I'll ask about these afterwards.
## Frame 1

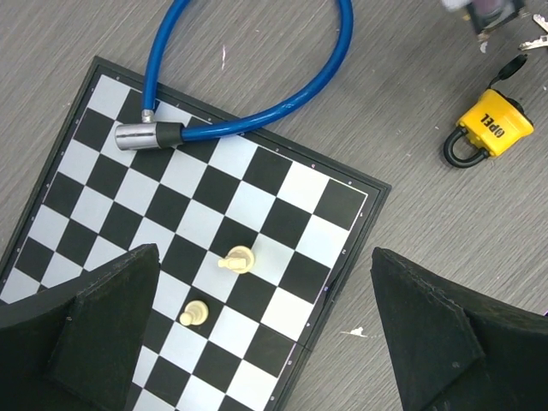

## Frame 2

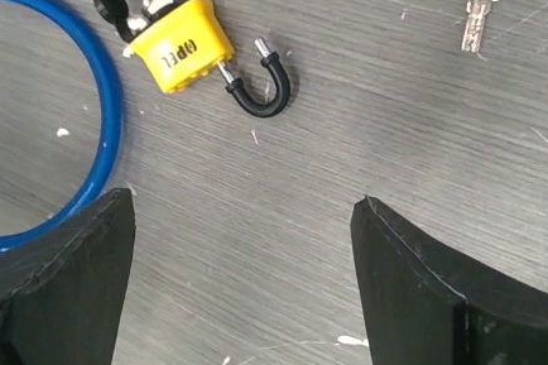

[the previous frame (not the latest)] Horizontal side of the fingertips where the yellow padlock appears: right
